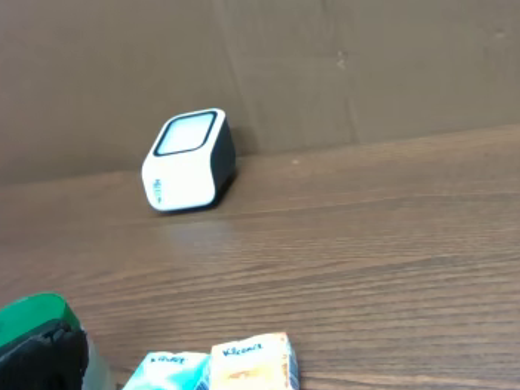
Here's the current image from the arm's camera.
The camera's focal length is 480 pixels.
To reach the snack bag @ (255, 377), how far do I go left or right, up or down, forward or back, in cm? Use signs: + is right and up and forward.
=> [-4.8, -16.6, 14.2]
